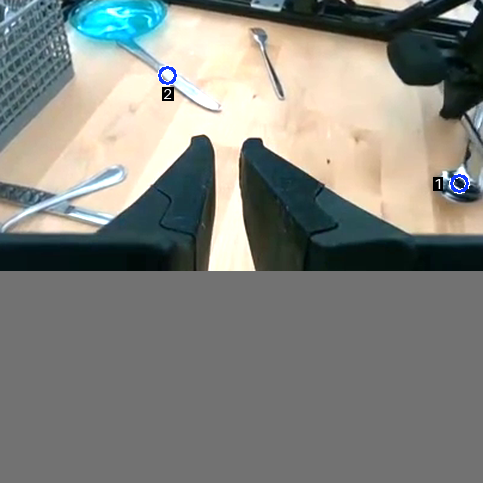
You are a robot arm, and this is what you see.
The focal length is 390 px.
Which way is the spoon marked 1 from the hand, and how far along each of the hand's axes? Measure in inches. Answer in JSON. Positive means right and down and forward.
{"right_in": 10, "down_in": 6, "forward_in": 9}
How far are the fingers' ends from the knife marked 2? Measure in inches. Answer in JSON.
{"estimate_in": 16}
